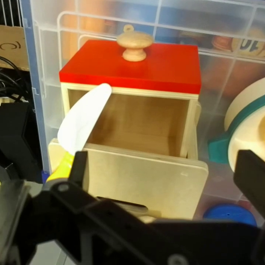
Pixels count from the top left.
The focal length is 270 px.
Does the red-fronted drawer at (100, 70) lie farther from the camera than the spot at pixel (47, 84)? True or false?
False
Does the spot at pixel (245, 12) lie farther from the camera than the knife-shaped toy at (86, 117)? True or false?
True
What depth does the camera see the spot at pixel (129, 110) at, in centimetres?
33.6 centimetres.
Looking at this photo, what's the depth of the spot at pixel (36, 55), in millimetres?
Roughly 323 millimetres.
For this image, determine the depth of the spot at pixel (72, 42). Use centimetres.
It's roughly 30.5 centimetres from the lens.
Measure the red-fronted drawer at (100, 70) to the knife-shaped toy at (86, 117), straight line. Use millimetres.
42 millimetres
